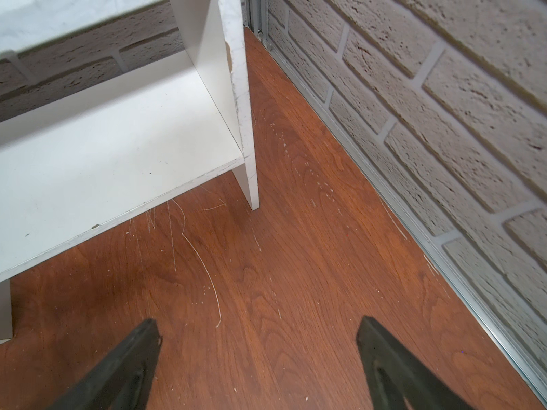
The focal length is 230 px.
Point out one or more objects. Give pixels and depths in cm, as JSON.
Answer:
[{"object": "shelves", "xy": [245, 142], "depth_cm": 18.5}]

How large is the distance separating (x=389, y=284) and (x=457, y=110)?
0.611 ft

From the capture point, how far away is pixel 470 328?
0.267m

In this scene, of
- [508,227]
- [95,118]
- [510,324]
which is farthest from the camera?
[510,324]

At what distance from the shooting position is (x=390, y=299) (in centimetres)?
27.5

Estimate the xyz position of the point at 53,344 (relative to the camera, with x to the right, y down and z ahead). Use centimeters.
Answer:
(-24.7, 14.6, 24.7)

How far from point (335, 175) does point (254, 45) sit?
29.1cm

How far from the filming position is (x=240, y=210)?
31.1 cm

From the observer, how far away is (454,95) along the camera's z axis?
0.232m

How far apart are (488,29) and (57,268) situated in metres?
0.496

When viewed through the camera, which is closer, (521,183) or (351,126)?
(521,183)

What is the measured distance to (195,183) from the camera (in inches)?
7.69

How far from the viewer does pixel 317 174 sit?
13.19 inches

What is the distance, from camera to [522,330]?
28.8 cm

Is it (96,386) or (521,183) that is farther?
(521,183)

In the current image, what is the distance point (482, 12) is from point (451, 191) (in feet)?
0.543

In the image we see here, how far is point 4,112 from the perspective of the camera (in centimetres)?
38.0

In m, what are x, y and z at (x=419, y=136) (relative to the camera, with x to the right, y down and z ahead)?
(0.177, -0.079, 0.288)
